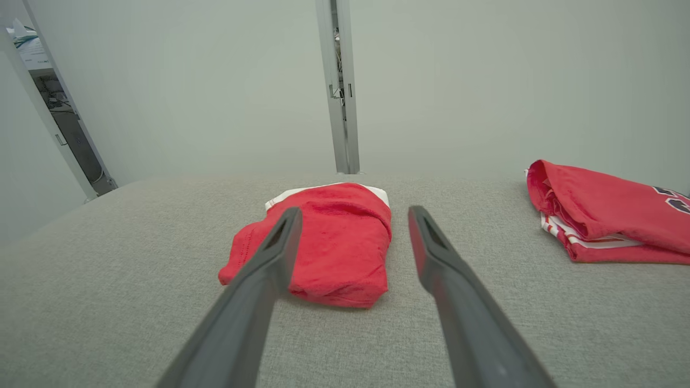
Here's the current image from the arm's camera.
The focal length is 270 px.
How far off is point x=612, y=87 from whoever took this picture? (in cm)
60.3
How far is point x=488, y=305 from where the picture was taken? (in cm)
6.6
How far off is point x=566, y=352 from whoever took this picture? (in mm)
194
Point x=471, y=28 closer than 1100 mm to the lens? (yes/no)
Yes.
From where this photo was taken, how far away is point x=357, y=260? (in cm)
24.8
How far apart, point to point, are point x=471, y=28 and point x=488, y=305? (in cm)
73.7
